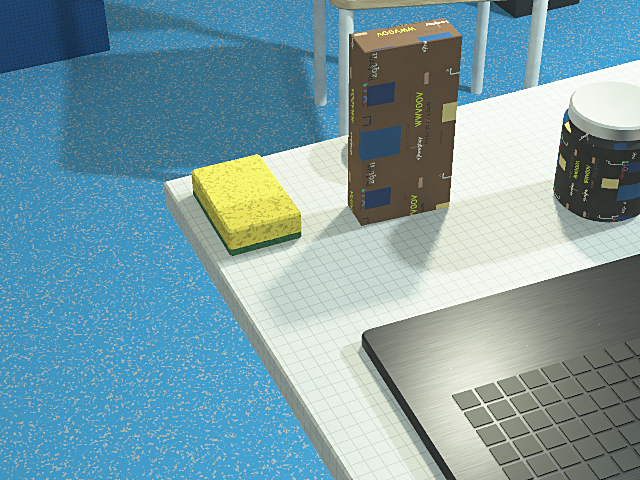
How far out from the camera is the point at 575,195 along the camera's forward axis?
3.361 ft

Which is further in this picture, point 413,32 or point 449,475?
point 413,32

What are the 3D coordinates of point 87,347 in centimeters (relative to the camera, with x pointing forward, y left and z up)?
(202.4, 41.6, -19.3)

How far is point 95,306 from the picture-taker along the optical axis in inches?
83.19

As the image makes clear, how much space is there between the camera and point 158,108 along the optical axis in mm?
2681

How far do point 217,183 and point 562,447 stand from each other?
40.8cm

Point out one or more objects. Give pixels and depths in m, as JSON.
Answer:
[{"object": "jar", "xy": [600, 153], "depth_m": 0.986}]

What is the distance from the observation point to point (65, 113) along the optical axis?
266.6cm

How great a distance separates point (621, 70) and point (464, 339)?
1.651 feet

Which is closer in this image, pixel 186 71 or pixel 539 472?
pixel 539 472

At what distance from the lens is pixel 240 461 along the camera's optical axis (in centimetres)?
180.9

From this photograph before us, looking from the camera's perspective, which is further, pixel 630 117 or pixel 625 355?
pixel 630 117

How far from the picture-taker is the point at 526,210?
104.9 centimetres

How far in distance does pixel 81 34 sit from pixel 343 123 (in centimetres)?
91.3

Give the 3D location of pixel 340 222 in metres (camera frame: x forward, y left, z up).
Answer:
(1.036, -0.019, 0.016)

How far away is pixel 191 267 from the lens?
220.3cm

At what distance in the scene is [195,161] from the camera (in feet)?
8.200

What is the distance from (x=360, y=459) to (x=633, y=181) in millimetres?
377
